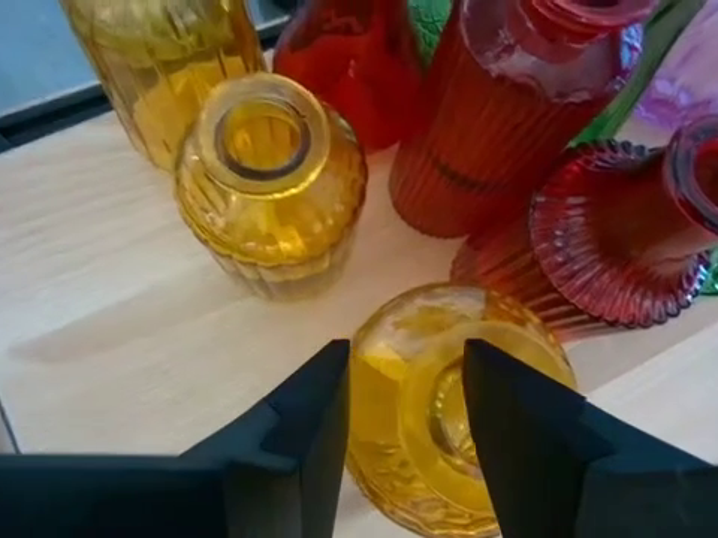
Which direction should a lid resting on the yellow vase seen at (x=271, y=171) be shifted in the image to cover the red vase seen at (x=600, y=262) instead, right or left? right
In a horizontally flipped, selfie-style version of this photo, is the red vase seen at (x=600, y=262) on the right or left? left
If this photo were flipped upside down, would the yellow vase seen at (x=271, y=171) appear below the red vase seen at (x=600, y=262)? yes
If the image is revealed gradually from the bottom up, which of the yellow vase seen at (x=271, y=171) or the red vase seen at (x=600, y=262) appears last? the yellow vase
